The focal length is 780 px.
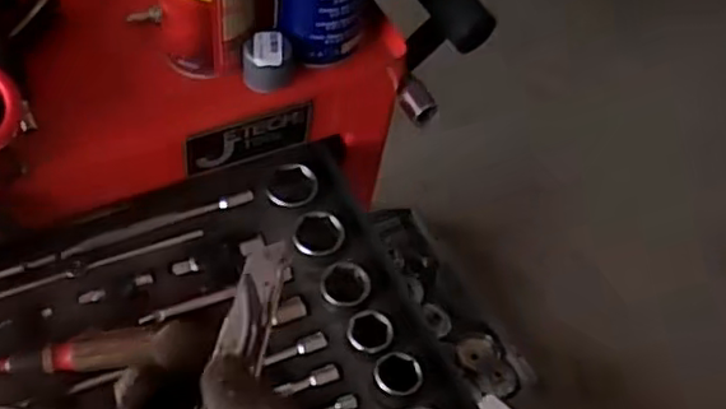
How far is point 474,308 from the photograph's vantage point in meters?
1.65

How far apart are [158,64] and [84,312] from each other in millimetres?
189

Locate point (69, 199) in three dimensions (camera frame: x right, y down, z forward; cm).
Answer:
(-19.9, -0.4, 50.5)

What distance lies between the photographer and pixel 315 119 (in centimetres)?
58.8

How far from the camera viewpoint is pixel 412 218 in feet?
5.86

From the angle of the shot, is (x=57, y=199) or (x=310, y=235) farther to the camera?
(x=310, y=235)

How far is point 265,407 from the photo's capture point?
320 mm

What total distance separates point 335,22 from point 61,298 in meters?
0.28

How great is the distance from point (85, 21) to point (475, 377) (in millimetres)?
1177

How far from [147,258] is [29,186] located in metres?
0.11

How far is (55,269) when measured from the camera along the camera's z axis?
1.789ft

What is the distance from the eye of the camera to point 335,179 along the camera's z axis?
625 mm

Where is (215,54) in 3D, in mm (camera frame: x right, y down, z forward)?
(-102, -104, 534)

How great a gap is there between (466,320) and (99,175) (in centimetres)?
119.5

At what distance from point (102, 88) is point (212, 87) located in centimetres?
7.9

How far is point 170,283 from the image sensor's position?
56.6 centimetres

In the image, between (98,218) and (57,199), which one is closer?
(57,199)

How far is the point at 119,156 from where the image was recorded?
20.25 inches

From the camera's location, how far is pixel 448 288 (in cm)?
167.9

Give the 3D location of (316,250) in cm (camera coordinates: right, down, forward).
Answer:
(-3.6, 3.4, 58.4)
